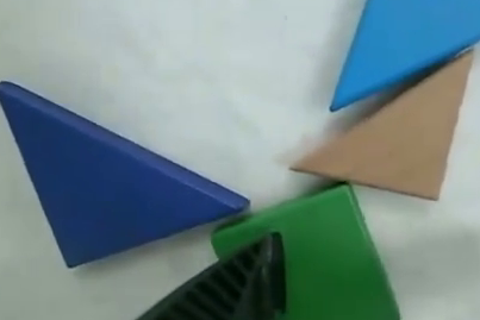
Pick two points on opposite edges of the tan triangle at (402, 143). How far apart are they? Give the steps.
True span ≈ 2.4 cm
Endpoints: (380, 107), (437, 198)
Apparent span = √((437 − 380)² + (198 − 107)²) = 107 px
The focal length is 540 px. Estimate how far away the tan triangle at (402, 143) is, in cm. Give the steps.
Depth = focal length × true span ÷ apparent span = 540 × 2.4 ÷ 107 = 12.1 cm
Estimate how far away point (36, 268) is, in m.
0.14
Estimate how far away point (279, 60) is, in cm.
12.7
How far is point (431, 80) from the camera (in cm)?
11.5
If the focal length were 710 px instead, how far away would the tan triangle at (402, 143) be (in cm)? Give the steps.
Depth = focal length × true span ÷ apparent span = 710 × 2.4 ÷ 107 = 15.9 cm
